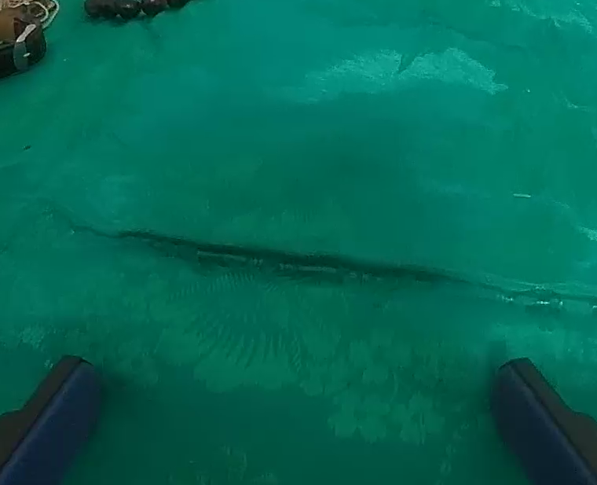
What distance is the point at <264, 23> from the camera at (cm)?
20.1
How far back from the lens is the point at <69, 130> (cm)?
15.7
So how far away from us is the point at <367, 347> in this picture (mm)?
112
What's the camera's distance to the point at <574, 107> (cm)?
17.0
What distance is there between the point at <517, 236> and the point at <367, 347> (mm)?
57
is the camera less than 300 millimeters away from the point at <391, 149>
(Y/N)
Y
